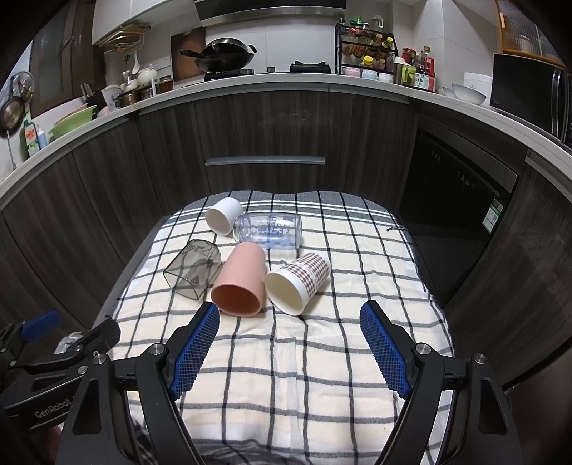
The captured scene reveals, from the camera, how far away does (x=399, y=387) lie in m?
0.062

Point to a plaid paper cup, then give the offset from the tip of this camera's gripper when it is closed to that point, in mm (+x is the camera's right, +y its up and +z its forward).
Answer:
(298,282), offset (11, -11, 158)

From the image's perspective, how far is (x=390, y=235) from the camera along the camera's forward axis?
17.85 inches

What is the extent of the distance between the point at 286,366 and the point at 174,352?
0.733 feet

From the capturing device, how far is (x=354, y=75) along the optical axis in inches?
34.07

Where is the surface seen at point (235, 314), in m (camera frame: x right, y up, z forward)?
(-0.081, -0.104, 0.314)

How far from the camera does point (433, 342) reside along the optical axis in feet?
0.857

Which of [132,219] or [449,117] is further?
[132,219]

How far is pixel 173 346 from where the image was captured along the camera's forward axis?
0.074m

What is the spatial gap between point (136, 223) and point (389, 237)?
3.888 ft

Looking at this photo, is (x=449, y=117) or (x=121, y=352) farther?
(x=449, y=117)

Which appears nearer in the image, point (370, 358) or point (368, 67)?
point (370, 358)

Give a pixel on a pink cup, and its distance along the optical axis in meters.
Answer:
[241, 282], 0.282 meters

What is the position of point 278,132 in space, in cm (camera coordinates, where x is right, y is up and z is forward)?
(-4.7, 50.0, 87.6)

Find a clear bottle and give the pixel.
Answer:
[268,230]

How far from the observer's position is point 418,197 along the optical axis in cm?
81.9

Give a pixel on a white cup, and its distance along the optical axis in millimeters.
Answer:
(223, 216), 424 millimeters

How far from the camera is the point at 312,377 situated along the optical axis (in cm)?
24.5

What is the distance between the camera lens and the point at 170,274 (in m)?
0.331

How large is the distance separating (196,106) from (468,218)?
1.138 m

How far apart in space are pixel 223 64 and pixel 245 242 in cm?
107.6

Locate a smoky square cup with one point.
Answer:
(193, 273)
